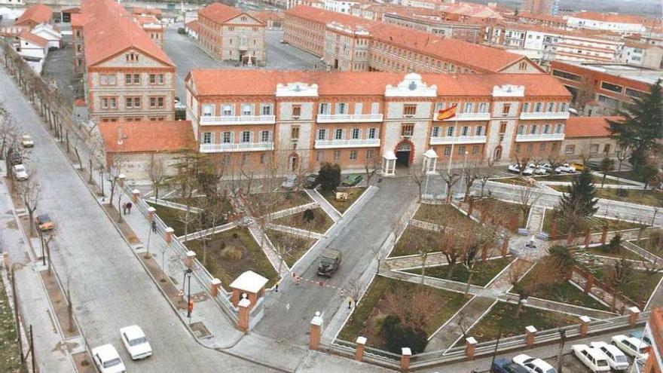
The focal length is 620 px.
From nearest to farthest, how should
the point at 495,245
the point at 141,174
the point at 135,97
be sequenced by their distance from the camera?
the point at 495,245 → the point at 141,174 → the point at 135,97

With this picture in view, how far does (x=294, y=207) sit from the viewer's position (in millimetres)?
48906

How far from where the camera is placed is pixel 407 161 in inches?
2400

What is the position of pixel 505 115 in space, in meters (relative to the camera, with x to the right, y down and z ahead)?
(17.45, -7.12, 62.47)

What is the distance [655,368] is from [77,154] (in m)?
48.4

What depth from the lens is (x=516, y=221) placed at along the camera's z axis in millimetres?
48938

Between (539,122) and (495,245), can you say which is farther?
(539,122)

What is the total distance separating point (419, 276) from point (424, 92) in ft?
79.0

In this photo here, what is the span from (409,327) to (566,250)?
46.7 feet

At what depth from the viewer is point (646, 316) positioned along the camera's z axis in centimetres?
3631

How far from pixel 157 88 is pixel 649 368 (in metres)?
53.9

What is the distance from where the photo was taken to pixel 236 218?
151ft

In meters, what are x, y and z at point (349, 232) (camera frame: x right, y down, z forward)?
(1.31, 3.41, 46.09)

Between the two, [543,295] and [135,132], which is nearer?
[543,295]

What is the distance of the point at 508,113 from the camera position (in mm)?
62531

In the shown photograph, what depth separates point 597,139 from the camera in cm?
6888

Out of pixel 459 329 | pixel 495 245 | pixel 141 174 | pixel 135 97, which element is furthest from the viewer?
pixel 135 97

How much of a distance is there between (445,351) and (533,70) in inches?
2157

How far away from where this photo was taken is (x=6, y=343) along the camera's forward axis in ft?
99.2

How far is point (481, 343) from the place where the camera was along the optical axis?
32.5 m

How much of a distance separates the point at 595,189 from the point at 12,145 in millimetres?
51791

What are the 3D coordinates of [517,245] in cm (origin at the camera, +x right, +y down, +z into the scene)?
(1366, 430, 4553)

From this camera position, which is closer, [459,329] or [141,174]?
[459,329]
